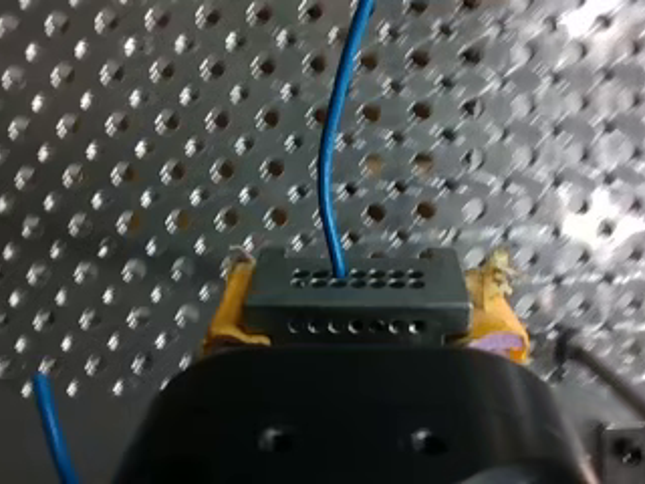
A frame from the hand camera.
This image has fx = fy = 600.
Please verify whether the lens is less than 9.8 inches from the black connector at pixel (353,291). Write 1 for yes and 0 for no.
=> 1
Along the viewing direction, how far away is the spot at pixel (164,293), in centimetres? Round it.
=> The camera is 25 centimetres from the spot at pixel (164,293).
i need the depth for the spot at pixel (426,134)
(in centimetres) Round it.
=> Depth: 24 centimetres.
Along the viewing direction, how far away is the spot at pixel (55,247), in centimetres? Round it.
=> Estimated at 26 centimetres.
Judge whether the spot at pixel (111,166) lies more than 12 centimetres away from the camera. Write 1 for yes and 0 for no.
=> 1
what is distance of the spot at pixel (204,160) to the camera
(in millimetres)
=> Approximately 245 millimetres.
